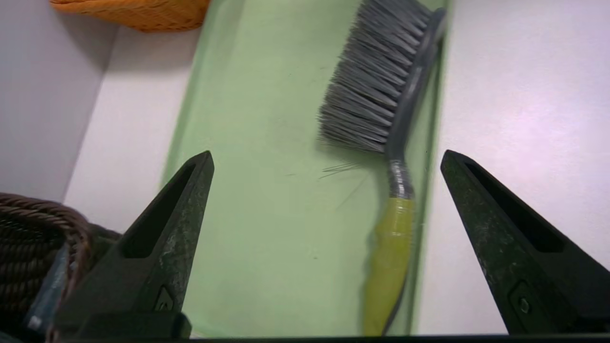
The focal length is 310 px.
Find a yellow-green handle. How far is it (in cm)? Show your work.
Pixel: (384, 285)
Edge pixels: (370, 264), (406, 270)
Apparent size = √((406 - 370)² + (270 - 264)²) = 36 px
Actual size ≈ 2.7 cm
Depth = focal length · actual size / apparent size = 310 · 2.7 / 36 = 23.2 cm
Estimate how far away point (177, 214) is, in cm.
8.6
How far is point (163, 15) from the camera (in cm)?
35.6
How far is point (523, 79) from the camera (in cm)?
24.7
